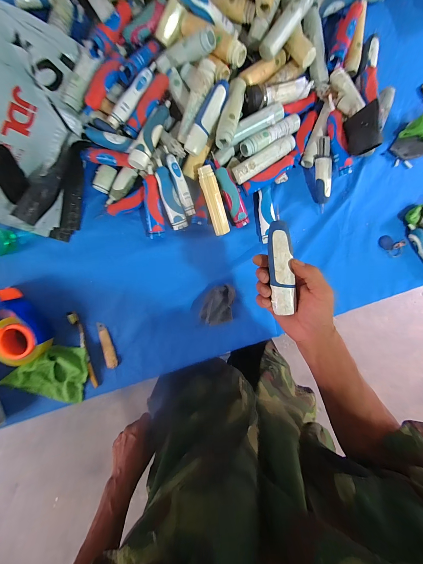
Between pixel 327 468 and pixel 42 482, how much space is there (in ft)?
5.260

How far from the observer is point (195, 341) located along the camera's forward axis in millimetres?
563

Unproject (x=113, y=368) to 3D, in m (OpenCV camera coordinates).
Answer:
(-0.228, 0.203, 0.557)

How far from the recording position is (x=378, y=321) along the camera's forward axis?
48.23 inches

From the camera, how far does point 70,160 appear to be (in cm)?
51.0

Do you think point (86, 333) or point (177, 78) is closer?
point (177, 78)

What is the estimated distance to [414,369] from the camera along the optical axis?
4.045 ft

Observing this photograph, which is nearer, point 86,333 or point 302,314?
point 302,314

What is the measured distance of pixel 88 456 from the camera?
1225 millimetres

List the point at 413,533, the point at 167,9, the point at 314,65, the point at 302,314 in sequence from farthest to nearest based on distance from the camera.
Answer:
1. the point at 314,65
2. the point at 167,9
3. the point at 302,314
4. the point at 413,533

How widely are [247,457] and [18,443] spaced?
1510 mm

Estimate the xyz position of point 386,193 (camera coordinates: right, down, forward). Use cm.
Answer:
(41.6, -20.9, 56.5)

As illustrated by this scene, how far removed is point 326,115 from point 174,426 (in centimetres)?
71.4

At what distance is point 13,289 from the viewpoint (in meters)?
0.531

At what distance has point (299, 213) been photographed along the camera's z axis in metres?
0.555

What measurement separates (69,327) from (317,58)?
796 mm

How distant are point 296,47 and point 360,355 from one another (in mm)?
1358

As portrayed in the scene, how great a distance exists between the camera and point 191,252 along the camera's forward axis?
0.548 metres

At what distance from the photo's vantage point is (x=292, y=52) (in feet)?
1.592

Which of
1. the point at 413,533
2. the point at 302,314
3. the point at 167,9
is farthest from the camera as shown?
the point at 167,9

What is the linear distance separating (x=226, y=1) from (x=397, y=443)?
788mm

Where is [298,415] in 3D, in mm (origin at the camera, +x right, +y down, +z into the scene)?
(142, 219, 390)
